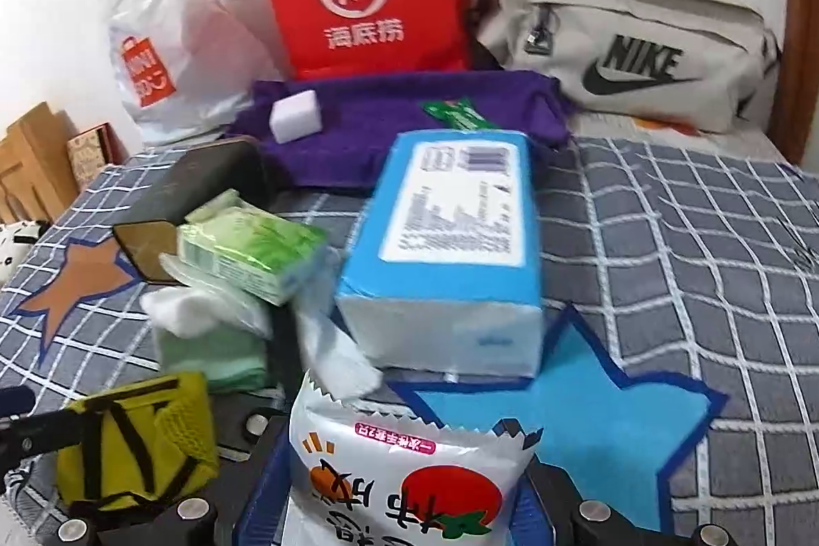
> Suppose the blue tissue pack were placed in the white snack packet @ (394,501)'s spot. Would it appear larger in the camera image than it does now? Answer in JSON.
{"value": "yes"}
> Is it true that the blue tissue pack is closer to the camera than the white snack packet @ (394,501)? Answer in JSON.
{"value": "no"}
